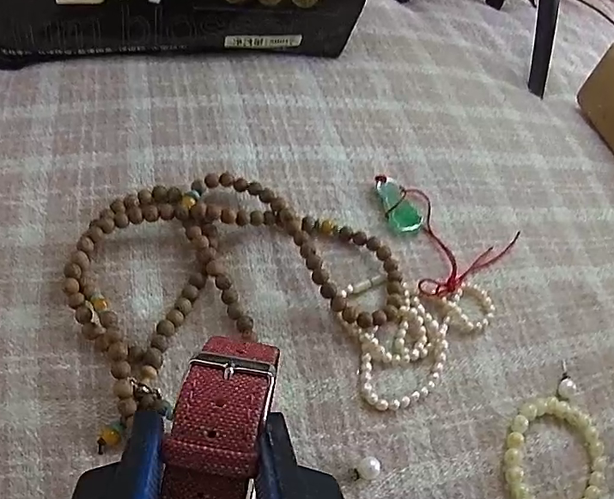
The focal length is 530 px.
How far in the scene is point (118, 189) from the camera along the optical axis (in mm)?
225

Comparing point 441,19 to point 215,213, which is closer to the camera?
point 215,213

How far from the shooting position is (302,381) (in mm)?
197

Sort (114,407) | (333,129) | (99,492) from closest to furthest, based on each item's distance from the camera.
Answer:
(99,492)
(114,407)
(333,129)

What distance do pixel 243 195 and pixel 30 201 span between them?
0.316ft

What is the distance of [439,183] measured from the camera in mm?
276

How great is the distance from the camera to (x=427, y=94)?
0.323 m

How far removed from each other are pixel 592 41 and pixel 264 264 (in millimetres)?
470

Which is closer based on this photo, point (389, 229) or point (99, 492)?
point (99, 492)

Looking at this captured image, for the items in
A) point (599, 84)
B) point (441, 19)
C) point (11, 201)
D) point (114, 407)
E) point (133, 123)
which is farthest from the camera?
point (441, 19)

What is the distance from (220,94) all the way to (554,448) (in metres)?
0.242

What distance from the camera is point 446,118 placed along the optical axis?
31.2 centimetres

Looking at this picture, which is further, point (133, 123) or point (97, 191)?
point (133, 123)

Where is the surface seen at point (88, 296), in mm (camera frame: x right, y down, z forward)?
(-82, 17, 188)

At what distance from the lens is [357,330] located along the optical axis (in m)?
0.213

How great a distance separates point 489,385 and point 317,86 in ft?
0.615

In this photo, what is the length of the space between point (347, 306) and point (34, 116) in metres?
0.181

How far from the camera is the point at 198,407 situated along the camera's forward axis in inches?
4.10

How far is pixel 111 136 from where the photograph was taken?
24.2 centimetres

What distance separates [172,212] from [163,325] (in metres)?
0.052

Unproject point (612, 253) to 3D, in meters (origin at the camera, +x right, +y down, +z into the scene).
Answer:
(0.190, -0.001, 0.288)

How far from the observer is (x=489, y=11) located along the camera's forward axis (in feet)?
1.427

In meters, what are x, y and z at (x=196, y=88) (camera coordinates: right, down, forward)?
(-0.058, -0.089, 0.276)
